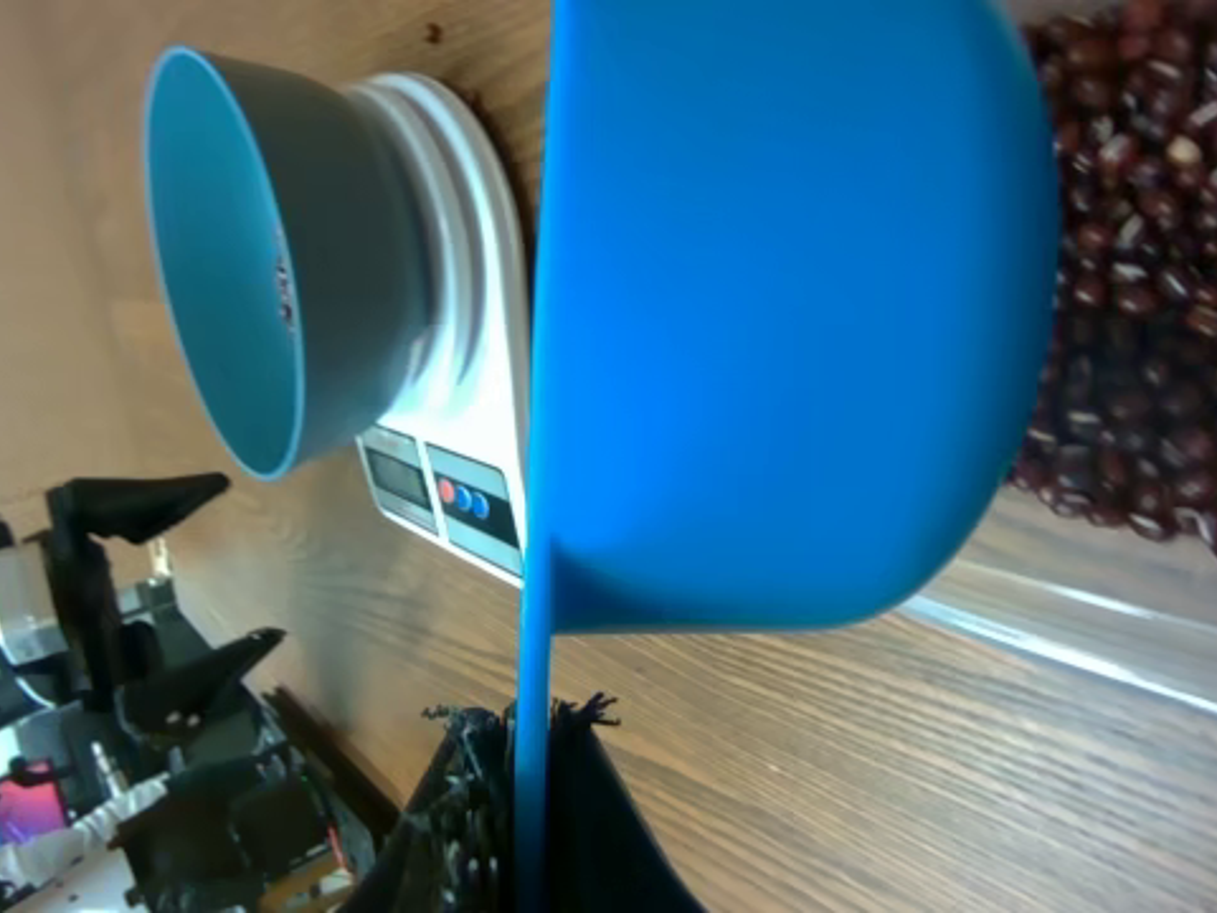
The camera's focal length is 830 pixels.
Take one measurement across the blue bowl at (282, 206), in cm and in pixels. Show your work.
Actual span ≈ 13.5 cm
Edges: (256, 67), (323, 449)
Span in the image = √((323 - 256)² + (449 - 67)²) = 388 px
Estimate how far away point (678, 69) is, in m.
0.085
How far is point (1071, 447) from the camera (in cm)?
15.6
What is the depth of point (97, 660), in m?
0.406
